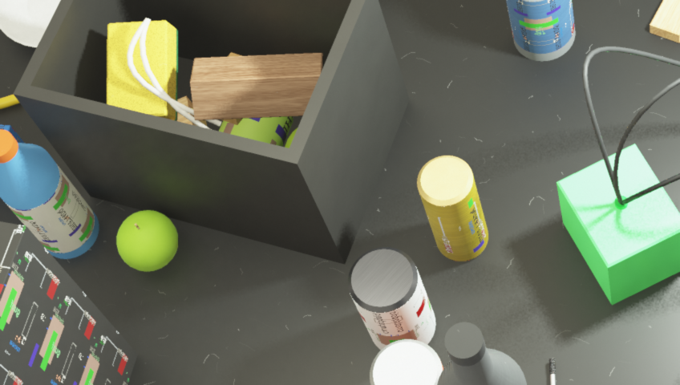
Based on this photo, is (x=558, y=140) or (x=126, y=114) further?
(x=558, y=140)

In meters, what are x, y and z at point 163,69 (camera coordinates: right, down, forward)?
(-0.174, -0.122, 1.529)

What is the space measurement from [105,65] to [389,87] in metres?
0.298

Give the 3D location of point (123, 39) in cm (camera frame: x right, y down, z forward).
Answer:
(-21.6, -15.2, 154.1)

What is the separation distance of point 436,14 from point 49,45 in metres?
0.436

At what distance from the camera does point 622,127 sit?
158.4cm

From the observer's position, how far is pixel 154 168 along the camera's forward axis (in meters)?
1.524

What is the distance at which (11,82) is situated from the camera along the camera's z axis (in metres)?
1.765

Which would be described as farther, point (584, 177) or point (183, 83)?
point (183, 83)

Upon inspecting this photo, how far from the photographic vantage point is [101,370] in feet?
4.914

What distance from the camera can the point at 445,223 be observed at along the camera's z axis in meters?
1.472

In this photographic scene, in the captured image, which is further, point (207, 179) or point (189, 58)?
point (189, 58)

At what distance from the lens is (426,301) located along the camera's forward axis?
57.73 inches

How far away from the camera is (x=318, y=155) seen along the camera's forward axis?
4.694ft

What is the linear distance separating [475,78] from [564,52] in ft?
0.320

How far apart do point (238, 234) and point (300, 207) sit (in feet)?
0.502

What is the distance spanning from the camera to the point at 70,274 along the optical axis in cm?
163.5
